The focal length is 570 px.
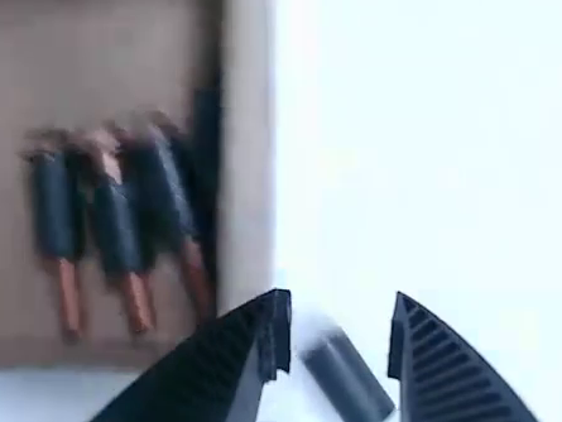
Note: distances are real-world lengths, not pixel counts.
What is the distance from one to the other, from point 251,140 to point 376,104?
0.05m

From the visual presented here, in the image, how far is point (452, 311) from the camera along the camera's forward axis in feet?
0.64

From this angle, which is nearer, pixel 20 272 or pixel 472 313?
pixel 472 313

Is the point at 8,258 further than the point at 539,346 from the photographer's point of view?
Yes

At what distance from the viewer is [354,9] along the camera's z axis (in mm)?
214

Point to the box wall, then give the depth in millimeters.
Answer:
(249, 115), 183 millimeters

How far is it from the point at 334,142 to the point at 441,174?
4.1 cm

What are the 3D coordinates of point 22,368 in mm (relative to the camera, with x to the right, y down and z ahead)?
(-83, 51, 190)

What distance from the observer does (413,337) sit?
120 mm

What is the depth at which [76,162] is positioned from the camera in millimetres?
217

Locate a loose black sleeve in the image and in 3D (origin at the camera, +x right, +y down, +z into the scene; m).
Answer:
[345,388], at (0.021, 0.059, 0.185)

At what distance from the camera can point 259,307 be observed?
132 millimetres

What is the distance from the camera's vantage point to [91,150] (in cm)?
21.0

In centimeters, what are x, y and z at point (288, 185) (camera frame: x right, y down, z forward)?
(0.3, -1.0, 21.2)

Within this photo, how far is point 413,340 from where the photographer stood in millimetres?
119

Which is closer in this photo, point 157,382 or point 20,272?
point 157,382

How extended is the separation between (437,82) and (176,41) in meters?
0.10

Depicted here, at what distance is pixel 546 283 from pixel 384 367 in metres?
0.06

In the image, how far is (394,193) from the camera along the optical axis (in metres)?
0.20
